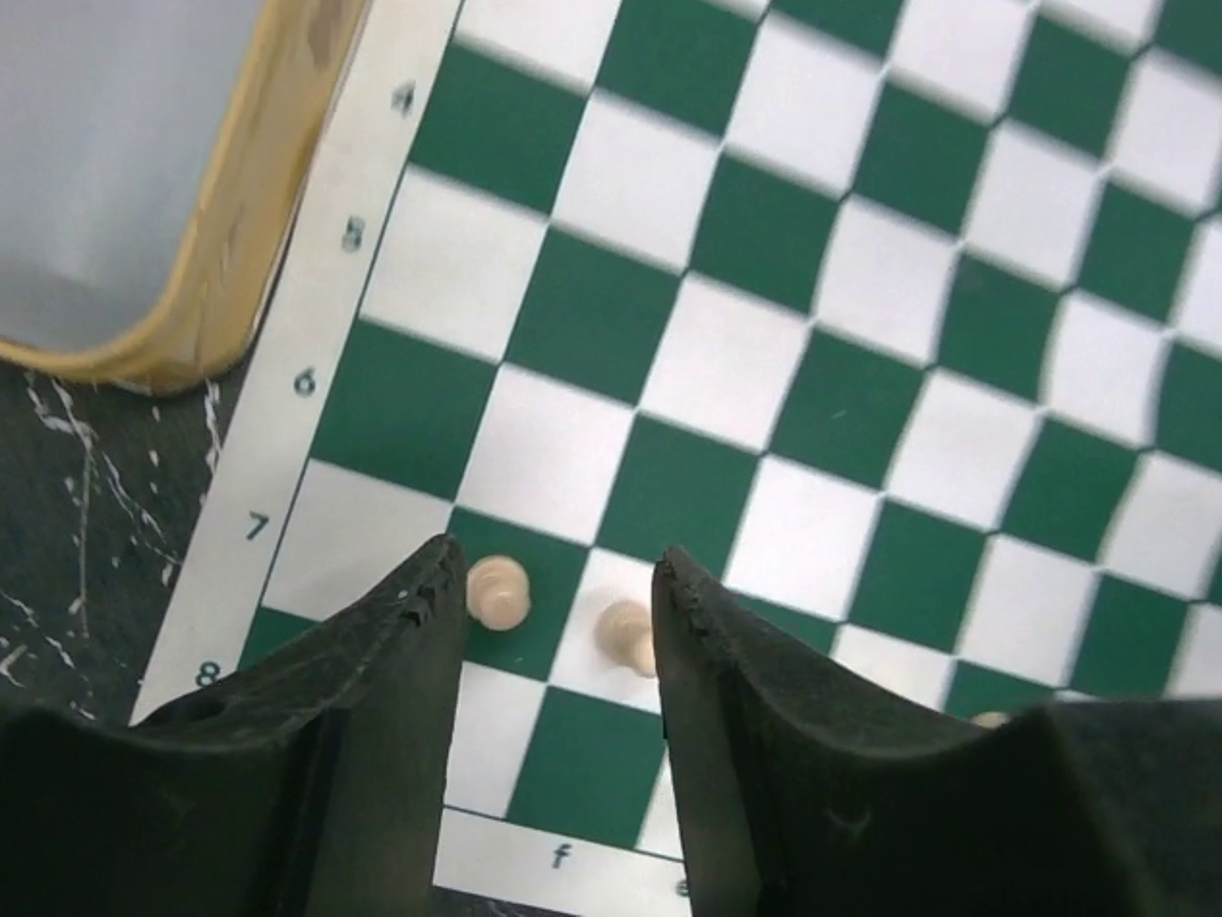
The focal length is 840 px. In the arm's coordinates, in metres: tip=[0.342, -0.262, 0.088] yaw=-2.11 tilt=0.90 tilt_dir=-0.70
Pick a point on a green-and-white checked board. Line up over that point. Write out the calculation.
Green-and-white checked board: pixel (865, 289)
Going straight down, the gripper lands at: (509, 534)
Gap right in the picture ≈ 0.096 m
Gap up in the picture ≈ 0.065 m
Picture right, in the arm's axes = (cos(yaw), sin(yaw)) = (cos(-2.11), sin(-2.11)) = (-0.513, -0.858)
Picture up, in the arm's axes = (-sin(yaw), cos(yaw)) = (0.858, -0.513)
Move = gap right × picture right + gap up × picture up = 0.096 × (-0.513, -0.858) + 0.065 × (0.858, -0.513) = (0.007, -0.116) m
Target = tip + move = (0.342, -0.262) + (0.007, -0.116) = (0.349, -0.378) m
Length of the move = √(0.007² + (-0.116)²) = 0.116 m
Lined up before the move (within 0.02 m)? 0.116 ≥ 0.02, so no
